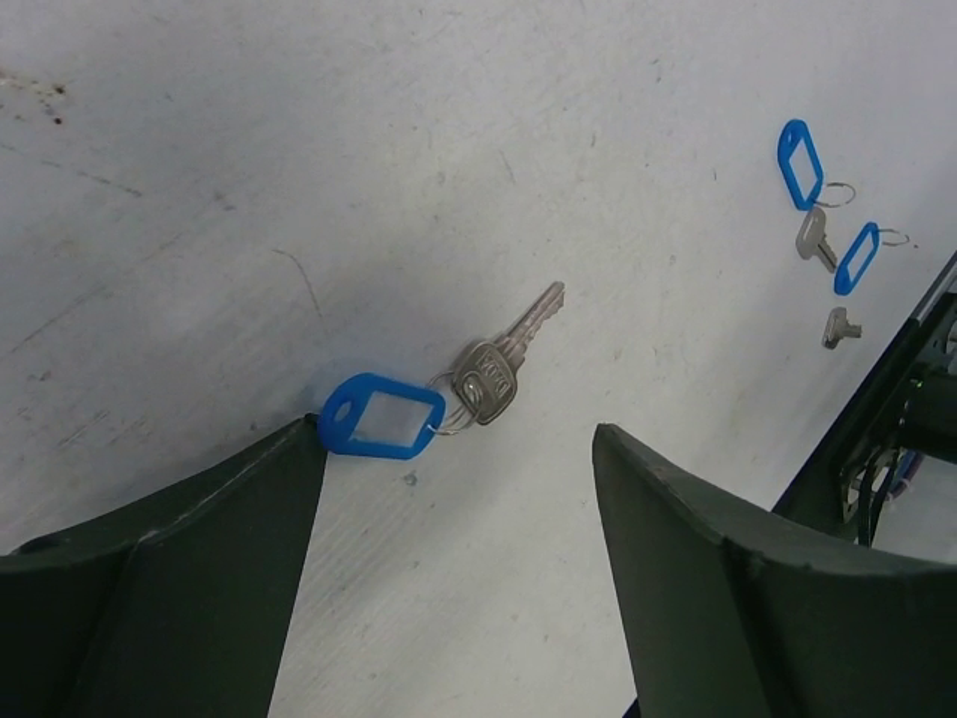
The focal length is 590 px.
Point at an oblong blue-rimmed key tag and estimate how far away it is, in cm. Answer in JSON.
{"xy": [340, 418], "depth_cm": 15.6}
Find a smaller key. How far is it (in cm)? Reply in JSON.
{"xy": [812, 240], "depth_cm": 29.2}
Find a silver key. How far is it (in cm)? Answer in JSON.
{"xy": [486, 367], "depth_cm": 18.2}
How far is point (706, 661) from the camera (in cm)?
7.5
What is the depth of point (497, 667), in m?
0.229
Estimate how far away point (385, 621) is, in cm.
18.6
